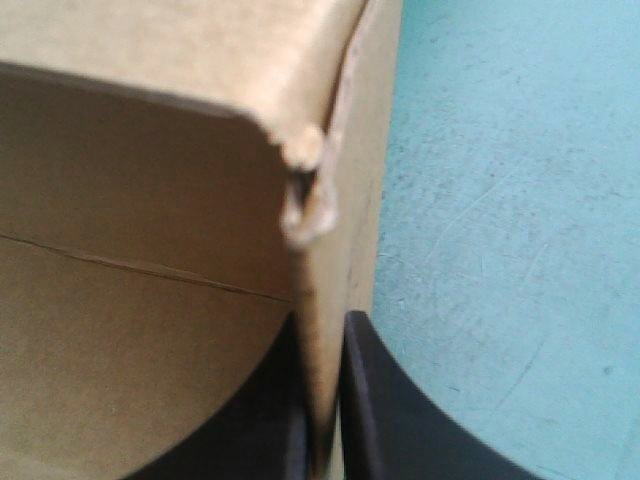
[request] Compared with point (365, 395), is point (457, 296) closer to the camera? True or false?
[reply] false
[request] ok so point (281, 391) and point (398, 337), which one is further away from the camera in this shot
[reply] point (398, 337)
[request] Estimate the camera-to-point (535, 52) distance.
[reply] 31.9 centimeters
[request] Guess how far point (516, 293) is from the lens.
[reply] 25.9 centimeters
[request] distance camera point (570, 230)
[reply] 27.1 centimeters
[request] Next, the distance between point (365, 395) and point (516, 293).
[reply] 20.2 centimeters
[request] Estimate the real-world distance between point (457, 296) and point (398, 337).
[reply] 3.8 centimeters
